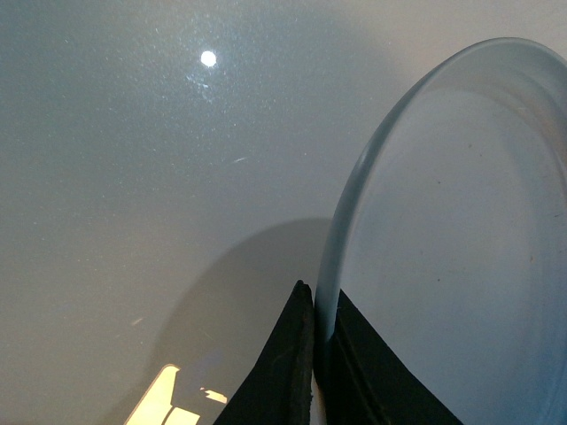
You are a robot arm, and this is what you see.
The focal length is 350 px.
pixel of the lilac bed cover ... not in this picture
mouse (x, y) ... not in view
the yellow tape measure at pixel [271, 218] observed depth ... no yellow tape measure visible
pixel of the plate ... [452, 240]
